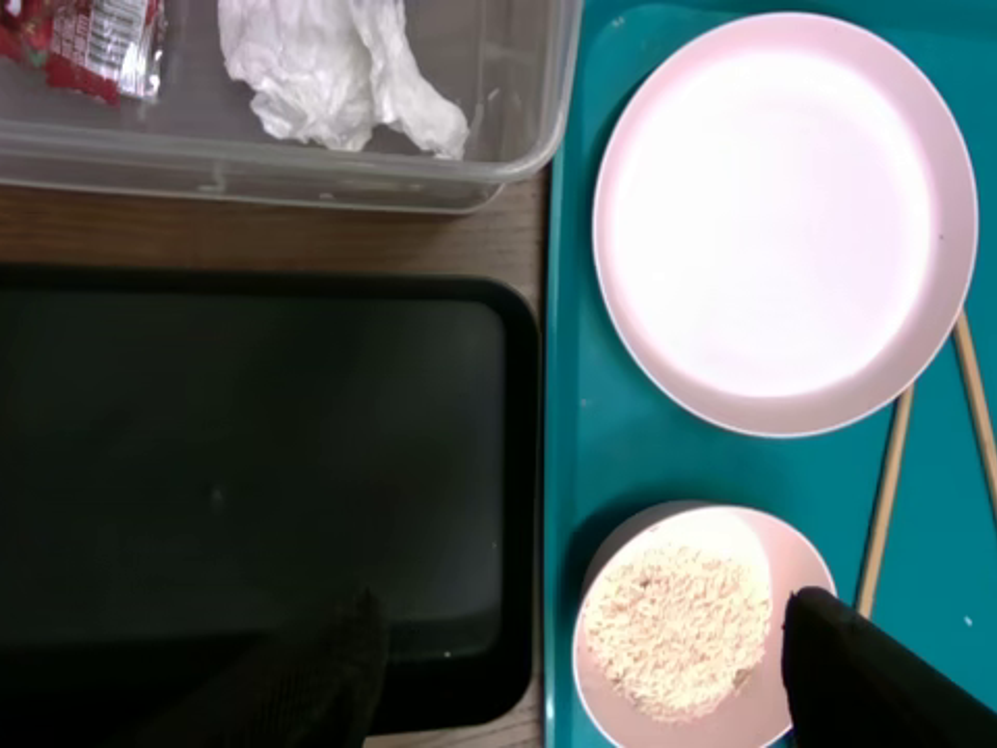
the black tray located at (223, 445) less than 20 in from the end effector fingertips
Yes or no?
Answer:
yes
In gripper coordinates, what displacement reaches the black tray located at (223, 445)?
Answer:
Shift 0.155 m left, 0.080 m down and 0.172 m forward.
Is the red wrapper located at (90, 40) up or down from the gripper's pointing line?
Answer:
Go up.
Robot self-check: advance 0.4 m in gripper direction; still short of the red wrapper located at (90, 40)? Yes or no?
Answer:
no
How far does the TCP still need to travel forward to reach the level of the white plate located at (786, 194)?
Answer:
Estimated 0.253 m.
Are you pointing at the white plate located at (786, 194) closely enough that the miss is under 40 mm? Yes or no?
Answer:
no
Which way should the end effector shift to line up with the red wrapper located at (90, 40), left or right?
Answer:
Left, judging by the image.
